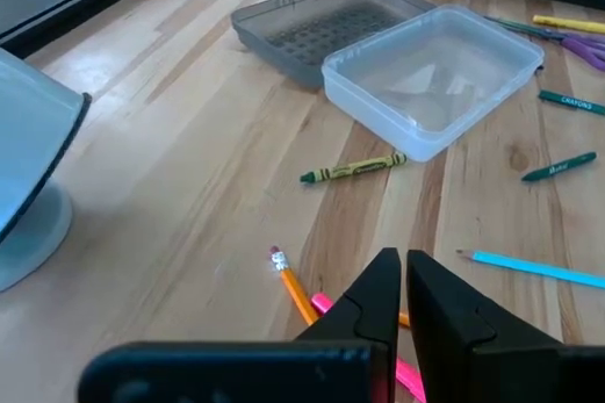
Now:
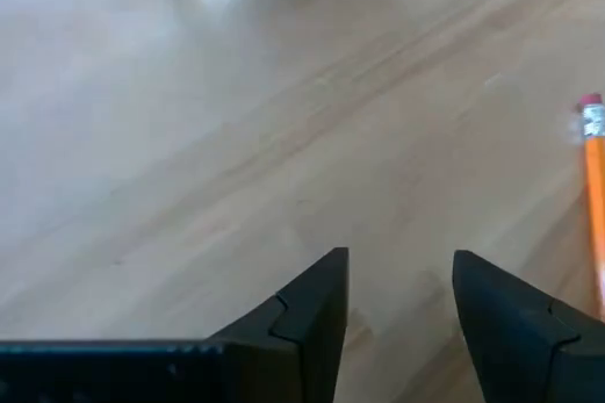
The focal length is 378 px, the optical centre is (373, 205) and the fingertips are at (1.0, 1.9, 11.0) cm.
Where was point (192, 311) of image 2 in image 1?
out of view
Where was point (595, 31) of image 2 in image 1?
[261, 210]
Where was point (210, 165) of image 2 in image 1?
out of view
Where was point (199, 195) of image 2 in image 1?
out of view
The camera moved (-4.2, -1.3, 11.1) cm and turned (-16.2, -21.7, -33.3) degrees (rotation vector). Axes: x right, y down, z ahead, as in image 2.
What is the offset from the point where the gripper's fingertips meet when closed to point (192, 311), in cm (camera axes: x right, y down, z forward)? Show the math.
Same point in image 1: out of view, so can't triangulate
Depth by eye ~ 11.1 cm
Right of the camera = (x - centre x) * depth / focal length = (192 - 373) * 11.1 / 378 = -5.3 cm
Down from the camera = (y - centre y) * depth / focal length = (311 - 205) * 11.1 / 378 = 3.1 cm
From the fingertips = (right, down, depth) - fingertips = (-5.3, 3.1, 11.1) - (1.0, 1.9, 11.0) = (-6.3, 1.2, 0.1) cm
Between the fingers? no
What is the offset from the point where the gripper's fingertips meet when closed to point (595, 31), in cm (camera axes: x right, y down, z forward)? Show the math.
Same point in image 1: (261, 210)
Lens distortion: small
Without the rotation = (261, 210) rotated by (16.2, 21.7, 33.3) degrees = (446, 84)
Parallax in x = 446 - 595 = -149 px
Pixels from centre = 446 - 373 = 73 px
Depth = (focal length * move right - pixels from centre * move ahead) / parallax = (378 * (-4.2) - 73 * 11.1) / (-149) = (-1587.6 - 810.3) / (-149) = -2397.9 / (-149) = 16.1 cm
Right of the camera ~ 9.6 cm
Down from the camera ~ -7.5 cm
From the fingertips = (right, down, depth) - fingertips = (9.6, -7.5, 16.1) - (1.0, 1.9, 11.0) = (8.6, -9.4, 5.1) cm
Between the fingers? no
